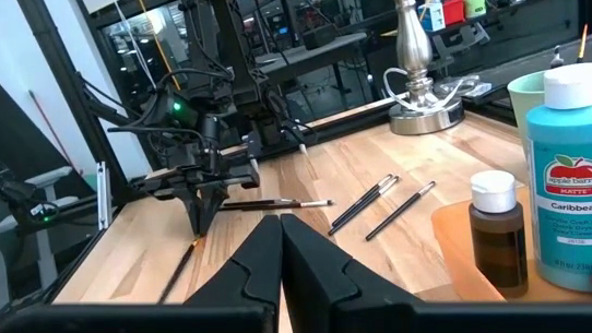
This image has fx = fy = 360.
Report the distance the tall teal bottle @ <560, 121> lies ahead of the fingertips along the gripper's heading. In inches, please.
That'd be 4.8 inches.
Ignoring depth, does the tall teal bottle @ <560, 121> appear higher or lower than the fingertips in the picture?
In the picture, the tall teal bottle @ <560, 121> appears higher than the fingertips.
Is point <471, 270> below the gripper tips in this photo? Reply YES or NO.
YES.
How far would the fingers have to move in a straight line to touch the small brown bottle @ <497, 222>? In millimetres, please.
About 217 millimetres from the small brown bottle @ <497, 222>.
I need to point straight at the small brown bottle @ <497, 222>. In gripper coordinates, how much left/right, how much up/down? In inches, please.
To line the gripper up with the small brown bottle @ <497, 222> in its own frame, it should move 6.4 inches right and 2.7 inches down.
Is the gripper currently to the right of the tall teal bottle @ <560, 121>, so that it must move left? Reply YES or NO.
NO.
